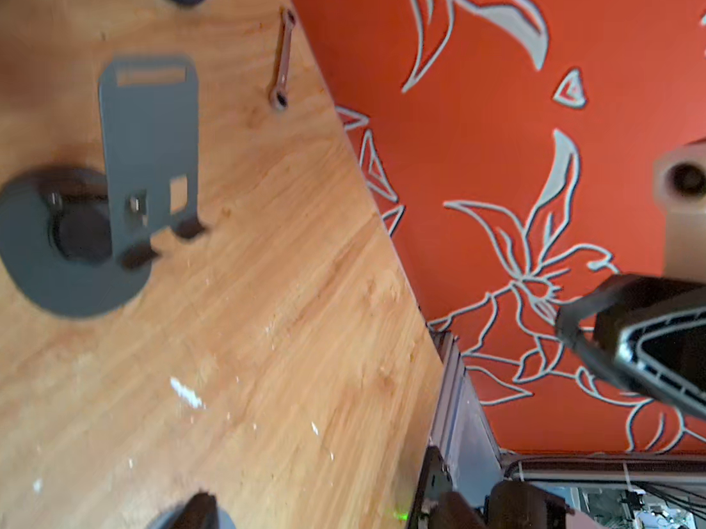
How much distance separates the camera from the spot at pixel [331, 232]? In centimeters, please. A rough figure will do. Write numbers in words.
Answer:
Forty-eight centimetres
Can you estimate how far the spot at pixel [571, 247] is from the spot at pixel [331, 232]? In centimeters, please. A rough figure will do. Write numbers in words.
Answer:
Thirty-six centimetres
How far is the spot at pixel [571, 247] from where the picture was taken? In centimeters, please. A rough figure will do. Write numbers in words.
Answer:
Sixty-two centimetres
closer to camera: the spot at pixel [555, 169] or the spot at pixel [83, 164]?
Answer:
The spot at pixel [83, 164]
Please tell me the depth of the spot at pixel [463, 467] as seen from the camera. In centimeters, please. A rough figure will do. Write numbers in words.
Answer:
Sixty-six centimetres
Please determine how far apart the spot at pixel [463, 467] and the spot at pixel [83, 164] are. In centimeters, please. A rough figure will do. Write numbers in words.
Answer:
Sixty-two centimetres
Give me the range from the camera to the spot at pixel [697, 109]. In centimeters, please. A rough figure will do. Write numbers in words.
Answer:
Fifty-one centimetres
